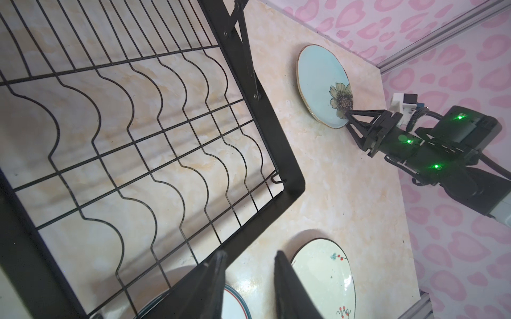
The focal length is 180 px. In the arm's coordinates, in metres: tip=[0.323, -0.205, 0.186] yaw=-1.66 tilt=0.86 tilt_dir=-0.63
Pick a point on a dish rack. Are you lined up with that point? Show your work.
Dish rack: at (149, 174)
Going straight down, the gripper lands at: (184, 227)
Error right in the image ≈ -0.048 m
Error up in the image ≈ 0.061 m
Image right, in the arm's axes = (cos(yaw), sin(yaw)) = (cos(-1.66), sin(-1.66)) = (-0.089, -0.996)
Image up, in the arm's axes = (-sin(yaw), cos(yaw)) = (0.996, -0.089)
Move = error right * image right + error up * image up = -0.048 * (-0.089, -0.996) + 0.061 * (0.996, -0.089) = (0.065, 0.042) m
Target = tip + move = (0.323, -0.205) + (0.065, 0.042) = (0.388, -0.163) m
Distance to move = sqrt(0.065^2 + 0.042^2) = 0.077 m
Lined up (within 0.02 m)? 0.077 >= 0.02, so no
